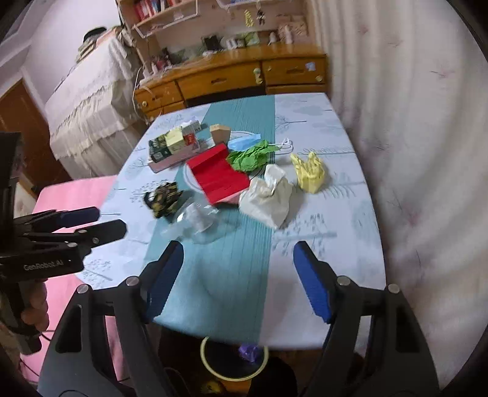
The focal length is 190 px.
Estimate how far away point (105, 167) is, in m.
1.660
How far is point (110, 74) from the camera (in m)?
1.032
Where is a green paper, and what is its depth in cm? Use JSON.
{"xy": [255, 157], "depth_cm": 39.6}
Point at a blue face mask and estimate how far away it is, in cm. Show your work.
Location: (241, 143)
Endpoints: (227, 147), (261, 139)
Span in pixels = √((261 - 227)² + (147 - 139)²) = 35 px
True span ≈ 8.8 cm
Distance from the camera = focal length · true span / span in pixels = 190 · 8.8 / 35 = 47.8 cm
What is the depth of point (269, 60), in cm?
94.0
